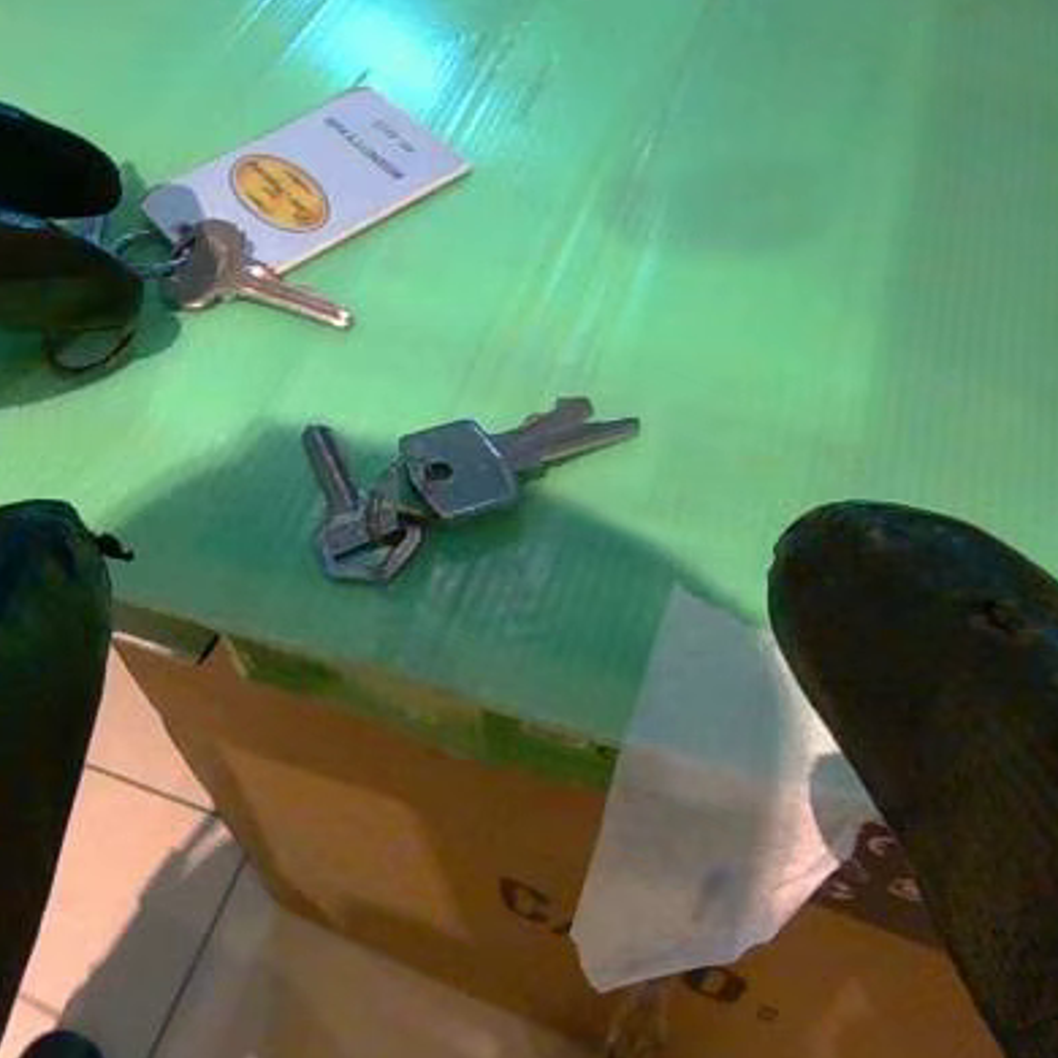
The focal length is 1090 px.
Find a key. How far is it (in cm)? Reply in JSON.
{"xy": [462, 470], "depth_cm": 21.9}
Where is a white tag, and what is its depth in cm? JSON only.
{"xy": [354, 161], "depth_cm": 29.5}
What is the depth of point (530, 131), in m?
0.296
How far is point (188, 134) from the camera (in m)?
0.315
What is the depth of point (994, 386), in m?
0.224
